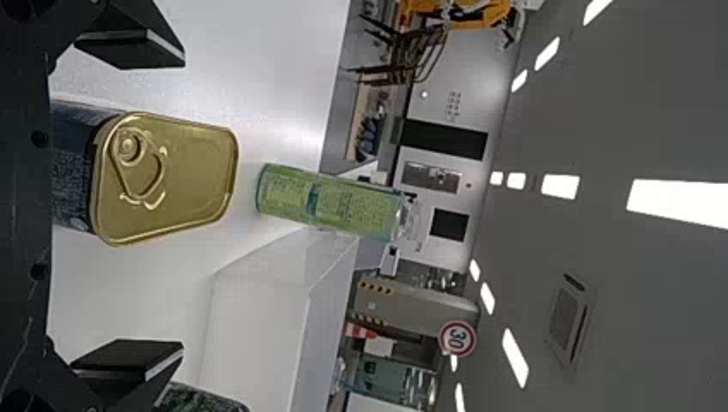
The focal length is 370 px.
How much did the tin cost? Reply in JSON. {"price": null, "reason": "The photo doesn't show what the tin cost."}
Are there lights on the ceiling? Yes, several white ones.
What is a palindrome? A palindrome is a word or phrase that reads the same forwards and backwards, such as "level".
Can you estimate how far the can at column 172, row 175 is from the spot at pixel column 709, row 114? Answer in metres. around 3.46 m
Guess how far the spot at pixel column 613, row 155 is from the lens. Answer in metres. around 3.74 m
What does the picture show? A sideways view from a robot gripper shows a gold-lidded tin and a green-labelled clear container on a white surface, with a large indoor room behind them.
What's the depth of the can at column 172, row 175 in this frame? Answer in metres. around 0.17 m
